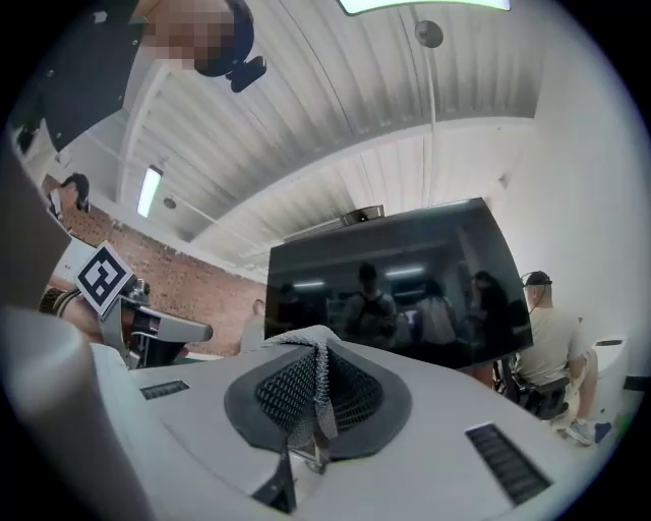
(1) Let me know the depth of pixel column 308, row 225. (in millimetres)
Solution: 2882 mm
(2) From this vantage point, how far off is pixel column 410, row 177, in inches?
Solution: 73.9 in
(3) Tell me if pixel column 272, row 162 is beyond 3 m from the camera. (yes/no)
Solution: no
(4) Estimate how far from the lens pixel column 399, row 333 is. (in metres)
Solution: 0.554 m
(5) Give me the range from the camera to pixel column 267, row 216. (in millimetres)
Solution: 2575 mm
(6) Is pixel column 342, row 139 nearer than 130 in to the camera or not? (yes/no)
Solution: yes
